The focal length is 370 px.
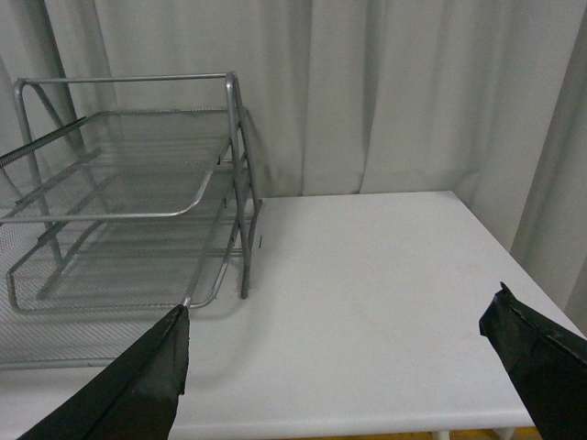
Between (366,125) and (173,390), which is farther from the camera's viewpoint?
(366,125)

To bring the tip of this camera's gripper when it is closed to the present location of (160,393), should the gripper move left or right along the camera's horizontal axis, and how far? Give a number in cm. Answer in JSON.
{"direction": "left", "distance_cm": 3.8}

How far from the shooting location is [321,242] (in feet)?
2.005

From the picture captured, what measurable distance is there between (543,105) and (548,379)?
2.156 feet

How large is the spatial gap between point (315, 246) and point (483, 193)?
368 millimetres

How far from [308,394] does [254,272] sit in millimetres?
215

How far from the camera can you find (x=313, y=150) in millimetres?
695

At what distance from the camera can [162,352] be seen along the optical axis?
82mm

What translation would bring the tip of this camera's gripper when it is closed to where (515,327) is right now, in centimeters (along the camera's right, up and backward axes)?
(4.6, -0.3, 1.3)

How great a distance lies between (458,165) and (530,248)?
0.240 m

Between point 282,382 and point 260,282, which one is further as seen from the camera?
point 260,282

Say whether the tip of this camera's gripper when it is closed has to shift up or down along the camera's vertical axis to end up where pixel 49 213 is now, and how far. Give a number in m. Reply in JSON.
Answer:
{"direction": "up", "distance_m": 0.036}

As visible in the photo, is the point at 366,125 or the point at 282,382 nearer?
the point at 282,382

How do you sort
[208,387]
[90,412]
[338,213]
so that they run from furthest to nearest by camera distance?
1. [338,213]
2. [208,387]
3. [90,412]

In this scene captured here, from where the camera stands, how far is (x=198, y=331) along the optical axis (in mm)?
451

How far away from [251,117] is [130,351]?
0.623 m

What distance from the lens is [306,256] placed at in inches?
22.83

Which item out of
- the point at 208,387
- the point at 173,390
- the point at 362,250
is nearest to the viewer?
the point at 173,390

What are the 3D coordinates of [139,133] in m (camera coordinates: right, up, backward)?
(-0.283, 0.168, -0.668)

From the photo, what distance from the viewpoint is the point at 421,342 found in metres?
0.427

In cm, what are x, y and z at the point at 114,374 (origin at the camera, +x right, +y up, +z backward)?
(-3.6, -3.0, -7.3)

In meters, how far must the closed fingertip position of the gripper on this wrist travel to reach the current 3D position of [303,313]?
0.386

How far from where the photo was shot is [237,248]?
0.548m

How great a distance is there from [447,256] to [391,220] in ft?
0.414

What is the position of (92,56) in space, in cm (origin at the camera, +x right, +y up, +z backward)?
(-33.3, 27.8, -59.7)

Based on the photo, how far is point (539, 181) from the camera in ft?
2.283

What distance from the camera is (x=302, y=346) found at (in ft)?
1.404
